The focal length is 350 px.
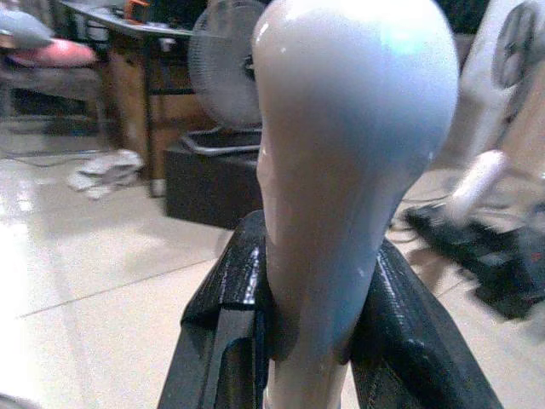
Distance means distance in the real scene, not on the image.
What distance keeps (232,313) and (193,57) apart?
1.124 m

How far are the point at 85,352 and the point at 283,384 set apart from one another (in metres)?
0.945

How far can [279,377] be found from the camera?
0.074 metres

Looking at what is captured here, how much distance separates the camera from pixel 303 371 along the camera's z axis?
0.237ft

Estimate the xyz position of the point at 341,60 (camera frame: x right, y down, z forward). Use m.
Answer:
(0.011, -0.024, 0.057)

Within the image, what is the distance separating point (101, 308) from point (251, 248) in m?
1.021

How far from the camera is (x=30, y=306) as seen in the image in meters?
0.916

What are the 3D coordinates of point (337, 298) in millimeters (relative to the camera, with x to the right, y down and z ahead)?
(11, 16, 60)

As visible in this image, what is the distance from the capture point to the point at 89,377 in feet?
2.593

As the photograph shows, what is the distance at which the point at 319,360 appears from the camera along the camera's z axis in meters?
0.070

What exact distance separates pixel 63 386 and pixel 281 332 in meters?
0.931

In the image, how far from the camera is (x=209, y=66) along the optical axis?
3.544ft

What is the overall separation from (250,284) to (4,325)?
42.91 inches

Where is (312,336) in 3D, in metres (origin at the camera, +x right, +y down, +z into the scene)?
(0.007, 0.024, 0.065)

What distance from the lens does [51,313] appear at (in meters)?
0.905

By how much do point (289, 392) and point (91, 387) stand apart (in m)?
0.893

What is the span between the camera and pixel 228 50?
1102 mm

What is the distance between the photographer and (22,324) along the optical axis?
0.874 m
